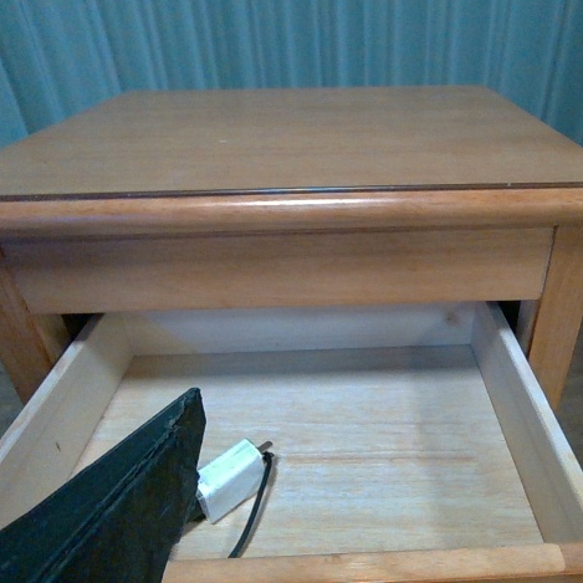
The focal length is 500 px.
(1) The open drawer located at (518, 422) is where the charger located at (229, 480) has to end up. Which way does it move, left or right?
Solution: Right
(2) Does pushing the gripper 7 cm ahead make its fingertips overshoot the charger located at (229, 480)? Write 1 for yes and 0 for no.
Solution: 0
